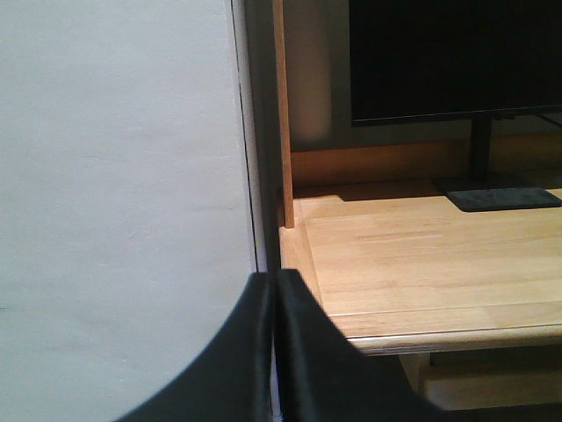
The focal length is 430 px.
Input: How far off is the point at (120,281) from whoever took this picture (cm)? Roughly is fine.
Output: 79
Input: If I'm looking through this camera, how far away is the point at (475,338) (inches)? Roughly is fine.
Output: 18
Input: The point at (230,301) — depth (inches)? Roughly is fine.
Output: 31
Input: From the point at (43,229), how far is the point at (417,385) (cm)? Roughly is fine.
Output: 64
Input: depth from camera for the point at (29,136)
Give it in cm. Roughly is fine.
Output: 70
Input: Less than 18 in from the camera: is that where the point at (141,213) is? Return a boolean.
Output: false
